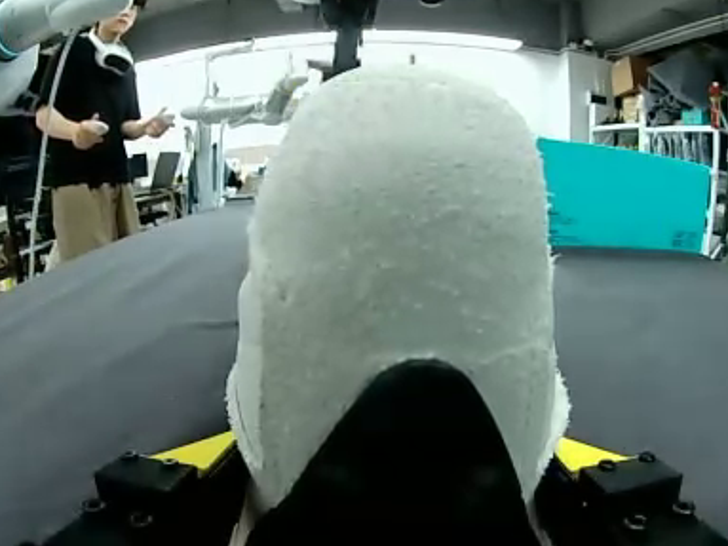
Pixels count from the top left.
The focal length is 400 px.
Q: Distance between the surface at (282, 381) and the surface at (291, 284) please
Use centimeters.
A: 1.7 cm
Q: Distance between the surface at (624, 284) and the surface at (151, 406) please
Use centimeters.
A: 38.2 cm
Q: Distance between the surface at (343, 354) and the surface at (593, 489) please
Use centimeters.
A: 5.7 cm
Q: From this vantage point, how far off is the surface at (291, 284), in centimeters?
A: 6.6 cm
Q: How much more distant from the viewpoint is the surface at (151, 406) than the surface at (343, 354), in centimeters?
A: 10.0 cm
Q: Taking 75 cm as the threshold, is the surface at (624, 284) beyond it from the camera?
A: No
